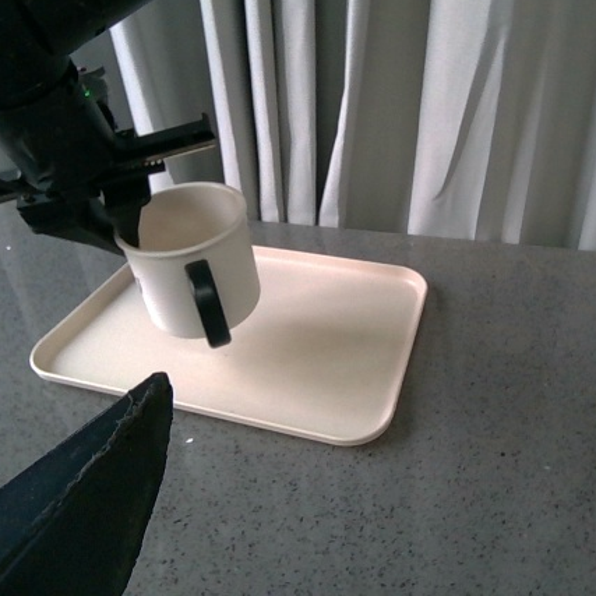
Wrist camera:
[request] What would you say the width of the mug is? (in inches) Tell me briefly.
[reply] 3.2 inches, roughly.
